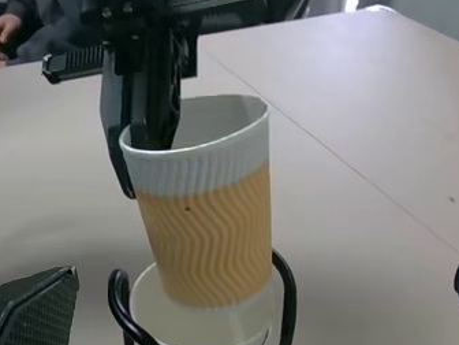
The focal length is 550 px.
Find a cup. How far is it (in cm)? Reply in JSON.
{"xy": [204, 192], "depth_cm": 20.6}
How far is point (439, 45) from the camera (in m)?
0.83
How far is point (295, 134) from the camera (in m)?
0.59
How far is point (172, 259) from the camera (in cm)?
23.0
